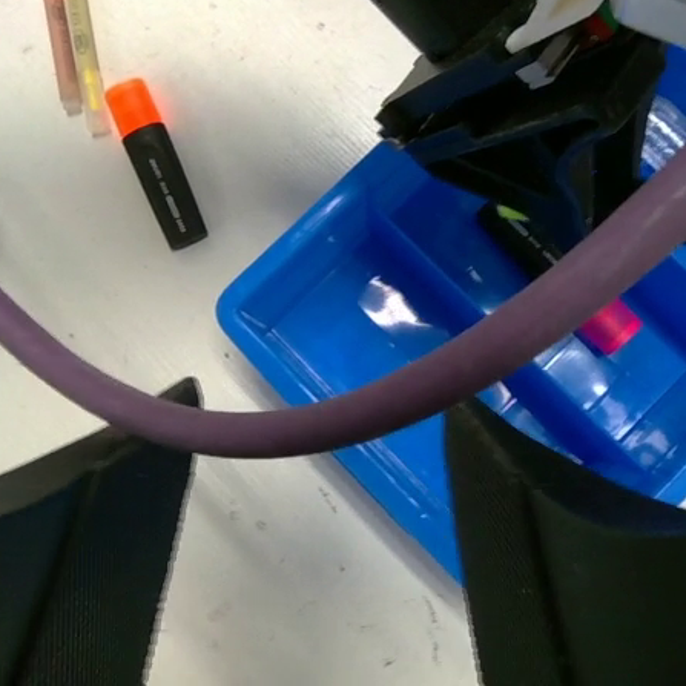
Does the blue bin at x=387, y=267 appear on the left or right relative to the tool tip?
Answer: right
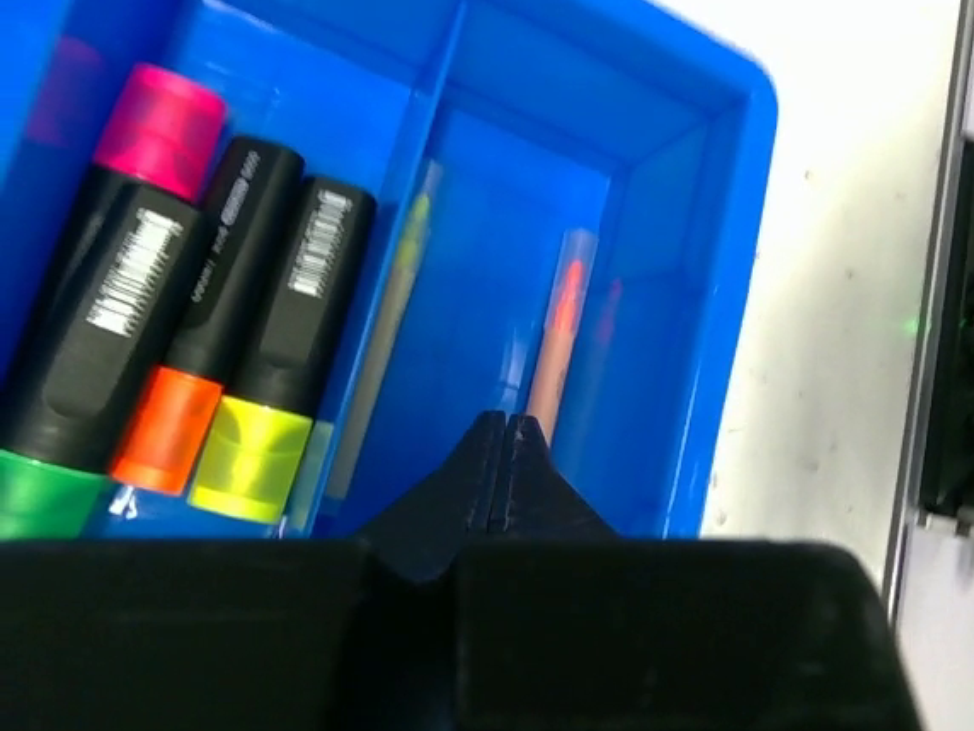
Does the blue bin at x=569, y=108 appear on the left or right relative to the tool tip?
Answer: right
